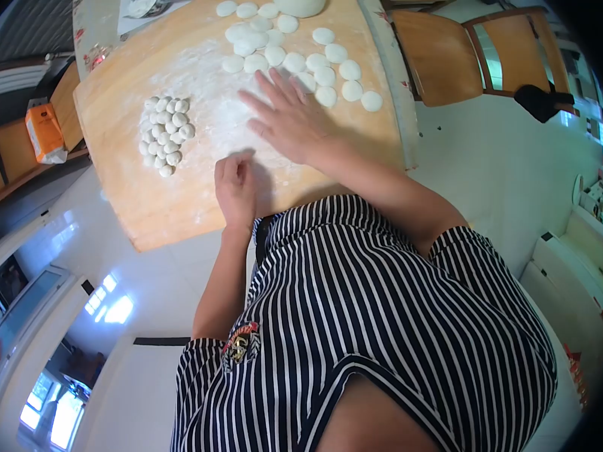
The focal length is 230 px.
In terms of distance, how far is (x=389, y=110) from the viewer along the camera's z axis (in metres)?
0.395

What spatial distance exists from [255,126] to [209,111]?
13.6cm

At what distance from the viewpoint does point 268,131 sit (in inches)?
13.00

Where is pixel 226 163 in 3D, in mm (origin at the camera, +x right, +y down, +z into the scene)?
(-129, -111, 380)

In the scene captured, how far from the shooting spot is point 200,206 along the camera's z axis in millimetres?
470

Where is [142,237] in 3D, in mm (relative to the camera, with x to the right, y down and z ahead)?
(-409, 28, 497)

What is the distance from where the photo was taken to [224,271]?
367mm

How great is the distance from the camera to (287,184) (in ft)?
1.503

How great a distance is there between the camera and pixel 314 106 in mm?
400

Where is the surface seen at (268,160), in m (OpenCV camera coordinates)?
(-0.064, -0.129, 0.437)

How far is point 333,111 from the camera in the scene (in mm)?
396

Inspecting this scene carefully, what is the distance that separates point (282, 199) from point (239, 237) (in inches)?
5.23

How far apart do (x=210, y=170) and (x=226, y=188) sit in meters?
0.109

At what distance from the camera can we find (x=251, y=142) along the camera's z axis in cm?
41.6

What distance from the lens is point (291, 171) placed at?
1.476ft
